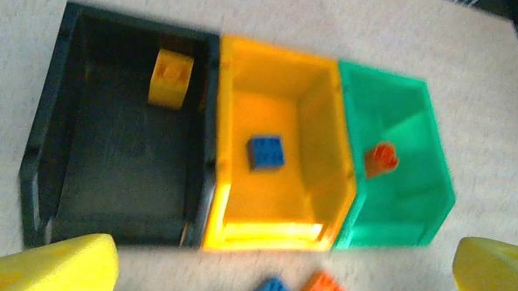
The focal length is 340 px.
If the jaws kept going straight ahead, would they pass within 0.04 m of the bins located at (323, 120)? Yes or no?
No.
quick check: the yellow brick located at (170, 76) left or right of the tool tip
Left.
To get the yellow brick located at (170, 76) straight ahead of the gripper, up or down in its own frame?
Down.
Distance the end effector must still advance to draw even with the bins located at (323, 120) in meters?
0.238 m.
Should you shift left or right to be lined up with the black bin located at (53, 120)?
Left.
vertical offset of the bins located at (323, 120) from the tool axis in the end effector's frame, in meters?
Down: 0.073 m.
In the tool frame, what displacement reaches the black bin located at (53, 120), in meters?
Left: 0.157 m; down: 0.026 m; forward: 0.136 m.
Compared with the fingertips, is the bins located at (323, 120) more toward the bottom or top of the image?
Top.
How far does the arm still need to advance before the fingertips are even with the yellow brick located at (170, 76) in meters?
0.227 m.
